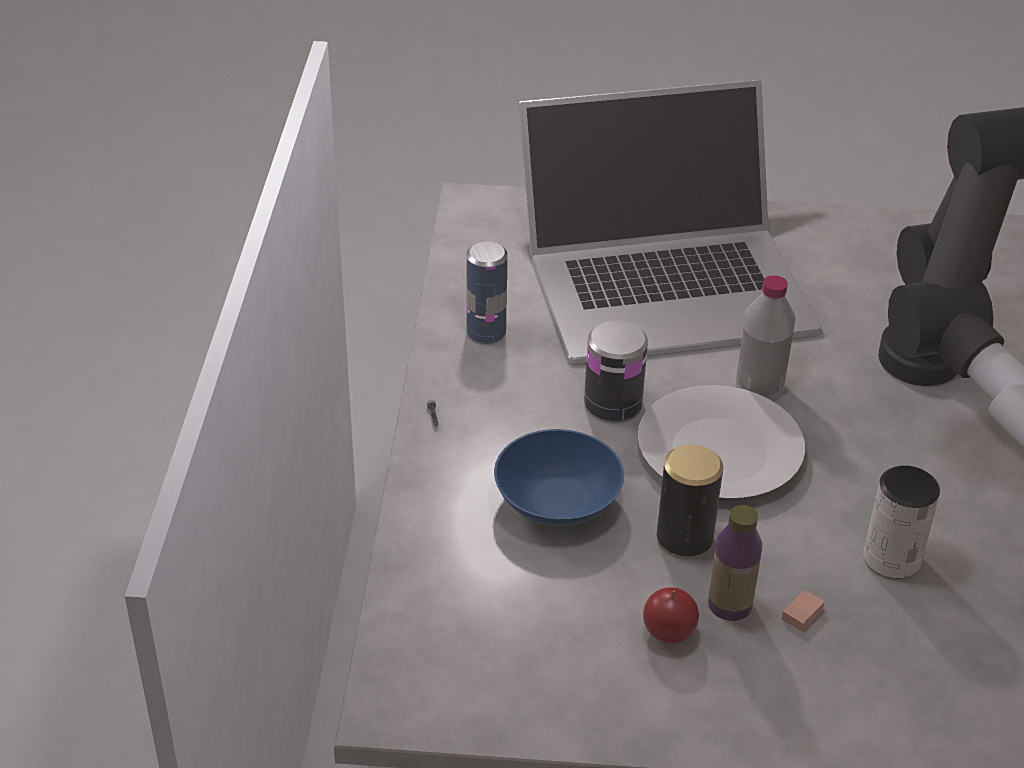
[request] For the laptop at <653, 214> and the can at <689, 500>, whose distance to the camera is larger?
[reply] the laptop
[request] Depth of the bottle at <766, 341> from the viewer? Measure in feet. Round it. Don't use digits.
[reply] seven feet
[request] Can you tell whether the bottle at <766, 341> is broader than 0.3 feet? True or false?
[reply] false
